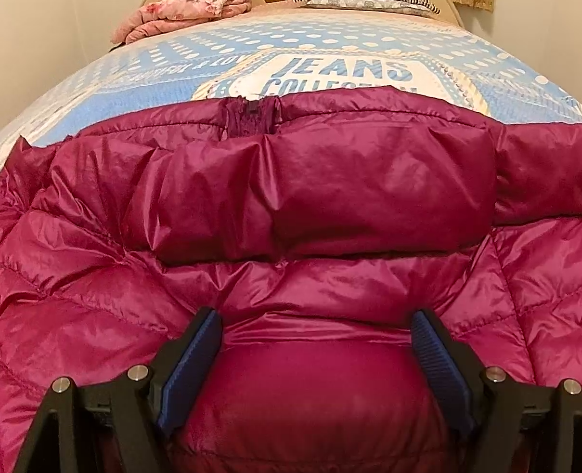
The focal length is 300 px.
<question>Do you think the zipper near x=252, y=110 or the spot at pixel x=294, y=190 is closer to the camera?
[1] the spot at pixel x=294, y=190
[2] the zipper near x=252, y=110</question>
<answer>1</answer>
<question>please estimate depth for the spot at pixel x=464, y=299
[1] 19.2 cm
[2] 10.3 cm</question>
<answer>2</answer>
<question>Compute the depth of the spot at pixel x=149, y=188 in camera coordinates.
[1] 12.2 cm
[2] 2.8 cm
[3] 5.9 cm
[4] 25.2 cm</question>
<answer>1</answer>
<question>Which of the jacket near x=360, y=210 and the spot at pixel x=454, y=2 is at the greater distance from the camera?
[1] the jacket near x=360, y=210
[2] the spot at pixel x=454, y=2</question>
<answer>2</answer>
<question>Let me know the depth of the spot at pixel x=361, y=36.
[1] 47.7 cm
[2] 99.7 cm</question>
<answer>1</answer>
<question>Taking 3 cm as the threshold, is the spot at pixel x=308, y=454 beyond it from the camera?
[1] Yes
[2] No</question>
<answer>1</answer>
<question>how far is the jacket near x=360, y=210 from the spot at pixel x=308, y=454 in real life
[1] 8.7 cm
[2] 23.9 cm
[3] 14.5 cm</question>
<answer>1</answer>
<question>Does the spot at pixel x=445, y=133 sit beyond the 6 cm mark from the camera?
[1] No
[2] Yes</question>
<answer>2</answer>
